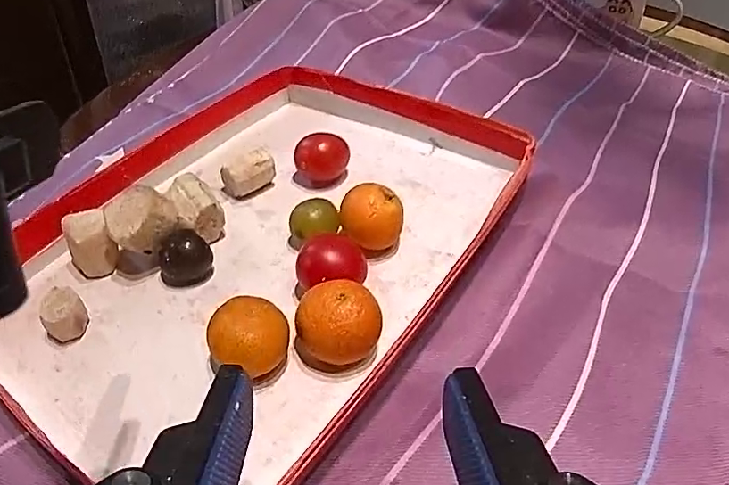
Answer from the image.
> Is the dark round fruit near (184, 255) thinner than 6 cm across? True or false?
True.
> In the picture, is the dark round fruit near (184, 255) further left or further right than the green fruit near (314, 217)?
Left.
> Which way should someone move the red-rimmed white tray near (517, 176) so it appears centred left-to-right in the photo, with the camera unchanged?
Left.
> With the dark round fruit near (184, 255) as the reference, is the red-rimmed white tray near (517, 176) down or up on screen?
Up.
